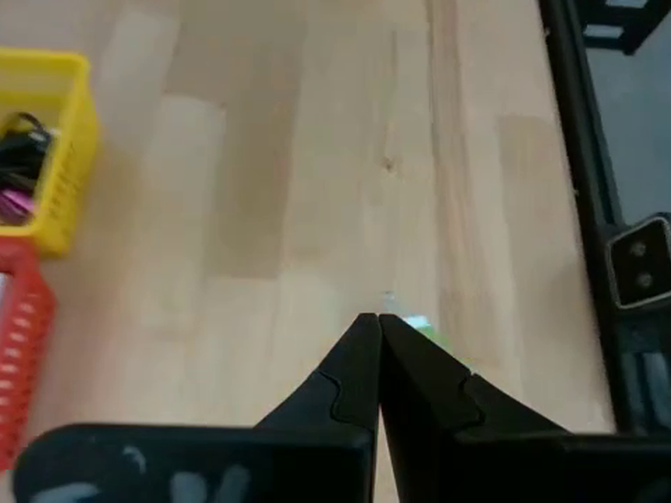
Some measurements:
(1) Could you work out the distance between the point at x=562, y=384 and the point at x=221, y=363 in cm? No need to be exact.
Solution: 19
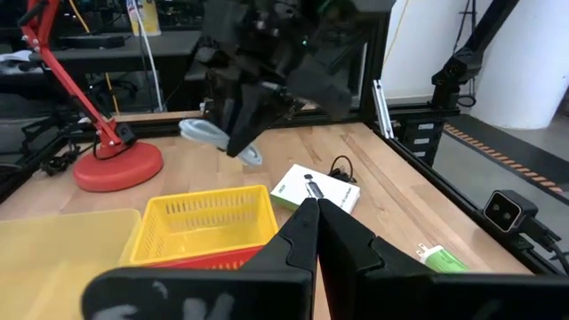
(2) Could you work out the distance between the point at x=530, y=139 and the point at x=77, y=144 in cm? No need to be exact.
Solution: 339
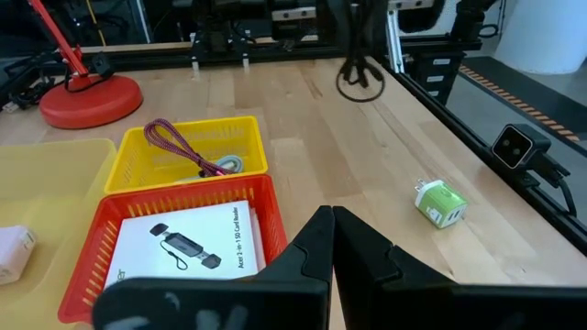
(3) Could you work out the distance between the point at x=266, y=136 and the point at x=512, y=16 in cm? No need to be exact.
Solution: 321
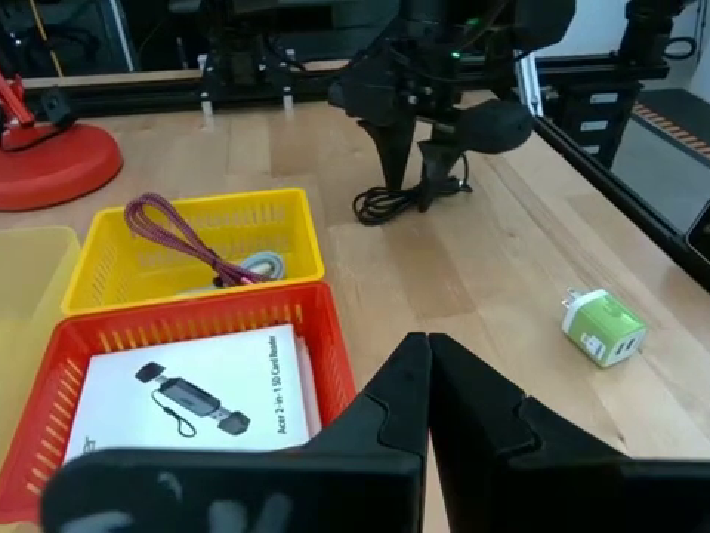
(4) Could you work out the distance between the point at x=224, y=293 and the point at x=58, y=415 in cm? No need to be exact.
Solution: 10
